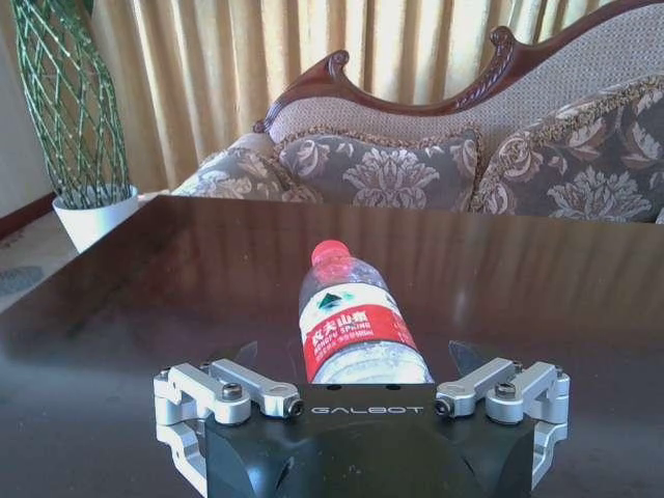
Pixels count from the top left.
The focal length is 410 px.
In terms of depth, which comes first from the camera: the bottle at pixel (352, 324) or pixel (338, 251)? Closer: the bottle at pixel (352, 324)
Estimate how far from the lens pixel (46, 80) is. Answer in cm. 144 centimeters or so.
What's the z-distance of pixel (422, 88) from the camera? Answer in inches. Approximately 79 inches.
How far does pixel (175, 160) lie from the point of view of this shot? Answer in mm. It's about 2314 millimeters away.
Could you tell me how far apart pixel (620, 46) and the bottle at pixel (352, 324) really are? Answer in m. Around 1.60 meters, point to point.
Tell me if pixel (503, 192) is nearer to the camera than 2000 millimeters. Yes
